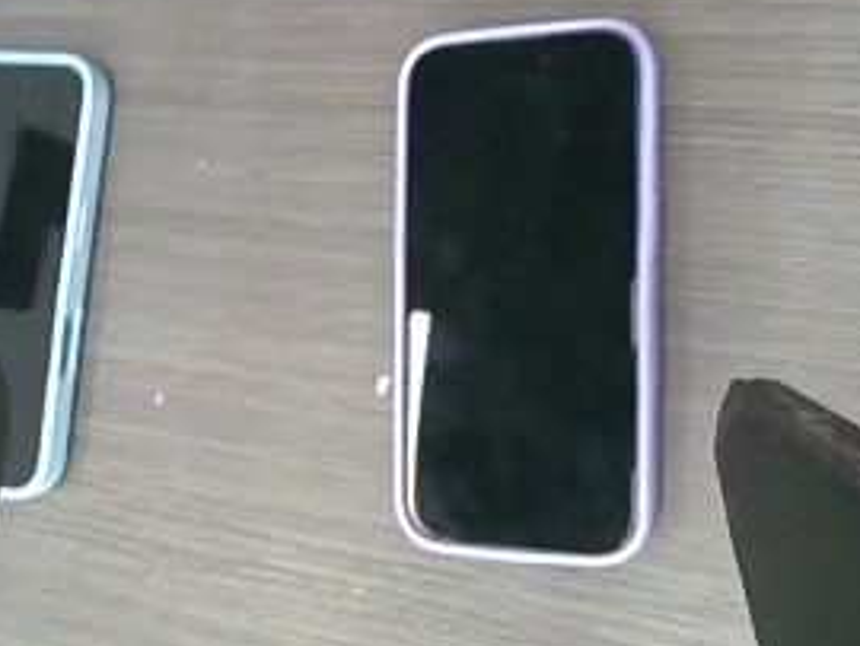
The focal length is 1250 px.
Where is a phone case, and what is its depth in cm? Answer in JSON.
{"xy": [559, 27], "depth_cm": 35.2}
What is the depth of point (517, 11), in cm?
37.0
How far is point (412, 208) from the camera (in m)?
0.367
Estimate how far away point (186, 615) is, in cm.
40.2
